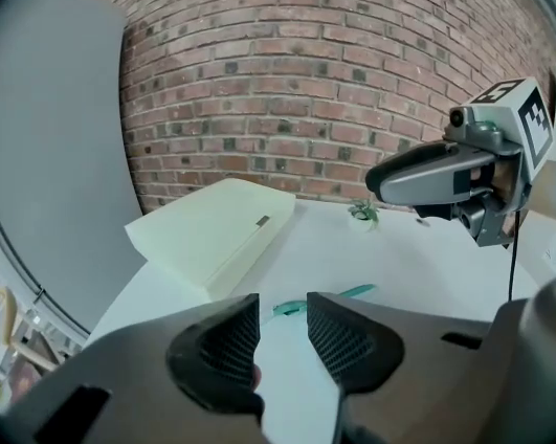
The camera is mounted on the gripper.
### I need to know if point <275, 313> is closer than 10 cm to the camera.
no

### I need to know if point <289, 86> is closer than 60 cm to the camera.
yes

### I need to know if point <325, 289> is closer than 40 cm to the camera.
yes

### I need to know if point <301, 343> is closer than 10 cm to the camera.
no

